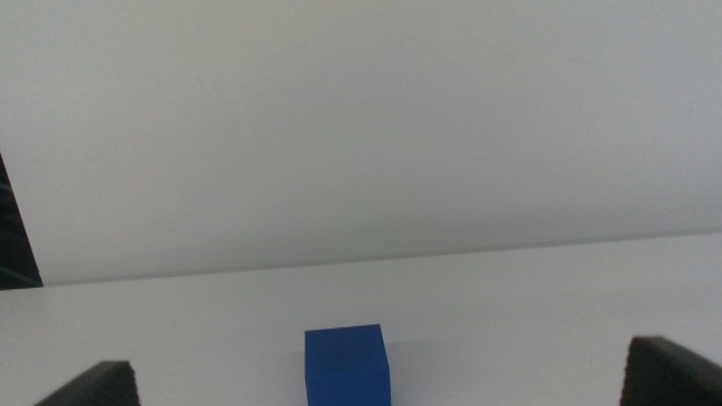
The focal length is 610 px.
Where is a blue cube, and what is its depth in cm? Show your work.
Location: (349, 383)
Edge pixels: (305, 388), (389, 379)
Size in the image = sqrt((389 - 305)^2 + (388 - 379)^2) = 84 px
Real size: about 4.8 cm
Depth = focal length * real size / size in the image = 610 * 4.8 / 84 = 34.9 cm
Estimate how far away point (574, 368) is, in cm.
42.9
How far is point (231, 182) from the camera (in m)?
0.592
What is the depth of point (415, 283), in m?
0.549
